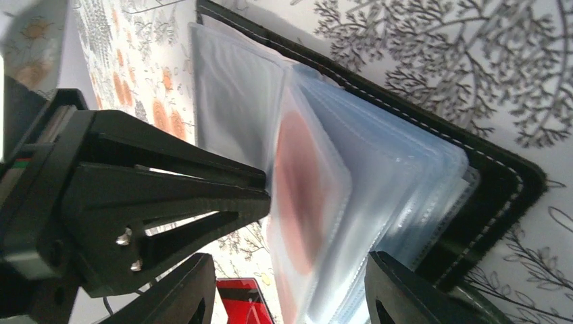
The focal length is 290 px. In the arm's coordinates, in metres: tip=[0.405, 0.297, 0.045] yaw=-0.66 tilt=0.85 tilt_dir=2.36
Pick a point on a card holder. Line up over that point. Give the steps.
Card holder: pixel (510, 188)
Spot straight below the gripper: (326, 248)
Offset right in the image ≈ 0.045 m
Offset up in the image ≈ 0.035 m
Image right, in the arm's axes = (cos(yaw), sin(yaw)) = (cos(-0.66), sin(-0.66)) = (0.790, -0.613)
Image up, in the arm's axes = (-sin(yaw), cos(yaw)) = (0.613, 0.790)
Move = offset right · image right + offset up · image up = 0.045 · (0.790, -0.613) + 0.035 · (0.613, 0.790) = (0.057, 0.000) m
Target = tip + move = (0.405, 0.297) + (0.057, 0.000) = (0.462, 0.297) m
Length of the move = √(0.057² + 0.000²) = 0.057 m
Lined up already (within 0.02 m)? 0.057 ≥ 0.02, so no
